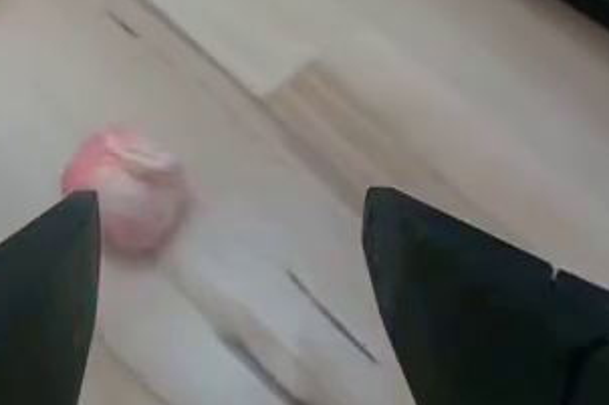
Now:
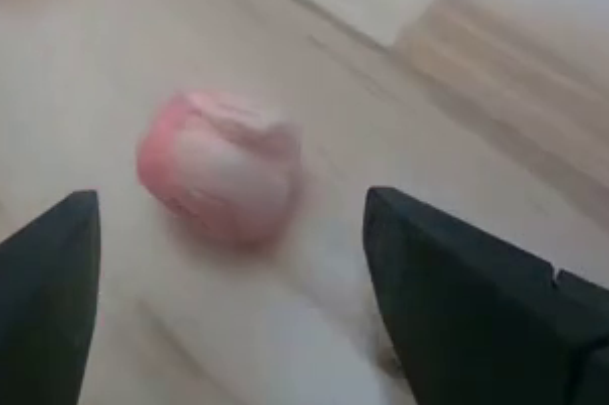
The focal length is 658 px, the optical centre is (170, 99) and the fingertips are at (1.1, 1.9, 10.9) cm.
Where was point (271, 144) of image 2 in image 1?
[163, 179]
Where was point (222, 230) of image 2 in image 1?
[122, 241]
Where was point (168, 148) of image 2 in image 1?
[86, 179]
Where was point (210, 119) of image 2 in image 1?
[120, 159]
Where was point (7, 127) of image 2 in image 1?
out of view
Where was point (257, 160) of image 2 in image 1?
[152, 190]
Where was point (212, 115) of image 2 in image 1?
[122, 156]
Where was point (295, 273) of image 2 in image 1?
[176, 275]
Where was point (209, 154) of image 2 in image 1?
[117, 185]
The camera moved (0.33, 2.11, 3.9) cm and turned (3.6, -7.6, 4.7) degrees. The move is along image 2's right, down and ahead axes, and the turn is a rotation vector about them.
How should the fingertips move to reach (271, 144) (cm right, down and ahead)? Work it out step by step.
Same point in image 1: (163, 179)
Lens distortion: small
Corrected for the turn = (163, 179) rotated by (-3.6, 7.6, -4.7) degrees = (259, 219)
Shift in y = 219 − 144 = 75 px
Pixels from centre = 219 − 99 = 120 px
Depth = (focal length × move down − pixels from centre × move ahead) / shift = (658 × 2.11 − 120 × 3.9) / 75 = (1388.38 − 468) / 75 = 920.38 / 75 = 12.3 cm
Right of the camera = (x − centre x) × depth / focal length = (271 − 170) × 12.3 / 658 = 1.9 cm
Down from the camera = (y − centre y) × depth / focal length = (144 − 99) × 12.3 / 658 = 0.8 cm
From the fingertips = (right, down, depth) − fingertips = (1.9, 0.8, 12.3) − (1.1, 1.9, 10.9) = (0.8, -1.1, 1.4) cm
Between the fingers? no
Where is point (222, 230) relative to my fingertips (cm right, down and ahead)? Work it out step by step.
Same point in image 1: (122, 241)
Lens distortion: small
Corrected for the turn = (122, 241) rotated by (-3.6, 7.6, -4.7) degrees = (223, 285)
Shift in y = 285 − 230 = 55 px
Pixels from centre = 285 − 99 = 186 px
Depth = (focal length × move down − pixels from centre × move ahead) / shift = (658 × 2.11 − 186 × 3.9) / 55 = (1388.38 − 725.4) / 55 = 662.98 / 55 = 12.1 cm
Right of the camera = (x − centre x) × depth / focal length = (222 − 170) × 12.1 / 658 = 1.0 cm
Down from the camera = (y − centre y) × depth / focal length = (230 − 99) × 12.1 / 658 = 2.4 cm
From the fingertips = (right, down, depth) − fingertips = (1.0, 2.4, 12.1) − (1.1, 1.9, 10.9) = (-0.1, 0.5, 1.2) cm
Between the fingers? maybe
